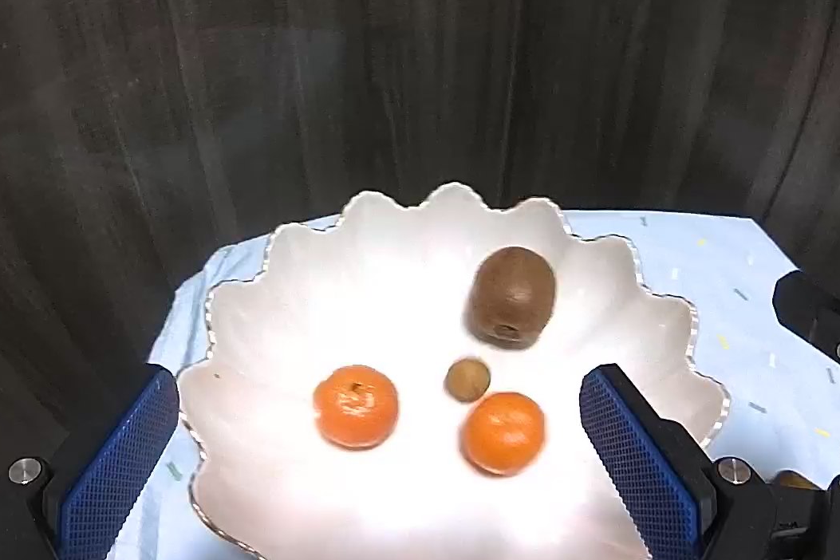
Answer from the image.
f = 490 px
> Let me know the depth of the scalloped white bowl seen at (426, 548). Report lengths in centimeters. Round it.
21 centimeters
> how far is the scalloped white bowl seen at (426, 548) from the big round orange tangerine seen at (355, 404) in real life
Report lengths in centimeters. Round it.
9 centimeters
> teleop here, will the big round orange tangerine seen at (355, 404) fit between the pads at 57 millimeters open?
yes
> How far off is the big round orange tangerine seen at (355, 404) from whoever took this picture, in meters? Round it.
0.24 meters
